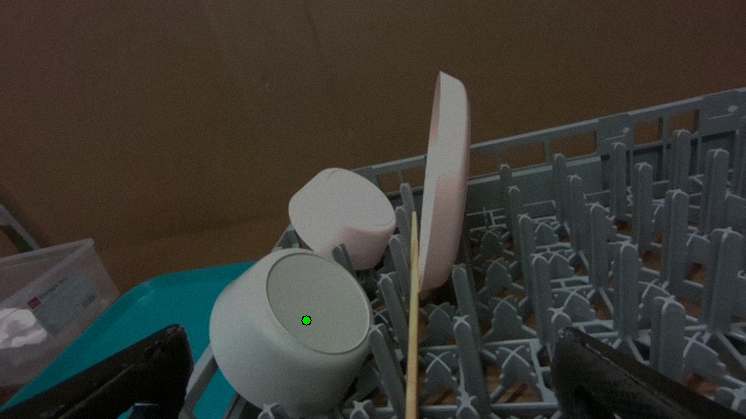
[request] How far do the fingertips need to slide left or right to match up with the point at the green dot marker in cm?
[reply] Left: 4.1 cm.
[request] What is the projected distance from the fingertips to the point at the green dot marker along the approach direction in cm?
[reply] 11.8 cm.
